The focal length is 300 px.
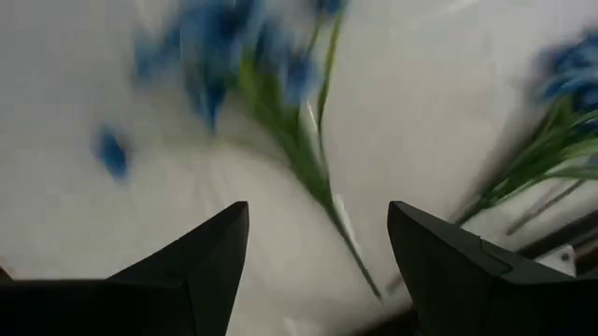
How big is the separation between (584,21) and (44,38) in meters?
0.41

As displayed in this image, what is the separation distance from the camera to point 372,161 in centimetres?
24.9

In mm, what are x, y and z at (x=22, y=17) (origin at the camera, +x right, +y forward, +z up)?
(-161, 176, 86)

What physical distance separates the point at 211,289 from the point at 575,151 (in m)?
0.32

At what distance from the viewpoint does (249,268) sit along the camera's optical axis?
251 millimetres

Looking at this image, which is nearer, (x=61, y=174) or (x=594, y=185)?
(x=61, y=174)

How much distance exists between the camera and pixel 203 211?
230mm

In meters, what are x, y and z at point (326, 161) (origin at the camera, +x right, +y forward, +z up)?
(0.023, 0.240, 0.002)

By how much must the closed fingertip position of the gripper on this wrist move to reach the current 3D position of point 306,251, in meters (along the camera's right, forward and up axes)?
(-0.002, 0.149, -0.056)

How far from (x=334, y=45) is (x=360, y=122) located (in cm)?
6.1

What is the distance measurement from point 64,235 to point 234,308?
141 mm

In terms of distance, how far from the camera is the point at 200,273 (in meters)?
0.06

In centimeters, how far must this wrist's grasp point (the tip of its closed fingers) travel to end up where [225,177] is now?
13.4

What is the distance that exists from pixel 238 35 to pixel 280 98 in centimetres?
5.0

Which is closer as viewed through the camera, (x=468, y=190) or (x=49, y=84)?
(x=49, y=84)

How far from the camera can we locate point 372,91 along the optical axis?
233mm

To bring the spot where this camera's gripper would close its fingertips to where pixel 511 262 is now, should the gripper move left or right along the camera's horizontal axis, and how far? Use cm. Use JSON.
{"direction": "right", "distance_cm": 3.5}

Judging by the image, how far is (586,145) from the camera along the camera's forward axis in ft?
0.83

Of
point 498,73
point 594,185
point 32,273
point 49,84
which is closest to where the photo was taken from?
point 49,84

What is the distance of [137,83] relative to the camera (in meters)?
0.20

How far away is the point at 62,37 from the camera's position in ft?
0.60

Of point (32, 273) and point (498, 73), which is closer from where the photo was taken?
point (32, 273)

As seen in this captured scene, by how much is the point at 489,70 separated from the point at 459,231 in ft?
0.74

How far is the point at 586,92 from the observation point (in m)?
0.25

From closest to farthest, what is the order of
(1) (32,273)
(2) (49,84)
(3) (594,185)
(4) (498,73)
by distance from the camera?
(2) (49,84), (1) (32,273), (4) (498,73), (3) (594,185)

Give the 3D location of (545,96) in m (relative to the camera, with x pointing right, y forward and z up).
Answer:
(0.219, 0.264, 0.060)

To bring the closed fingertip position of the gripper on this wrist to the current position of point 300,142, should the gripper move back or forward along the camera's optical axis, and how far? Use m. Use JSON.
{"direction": "forward", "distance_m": 0.121}
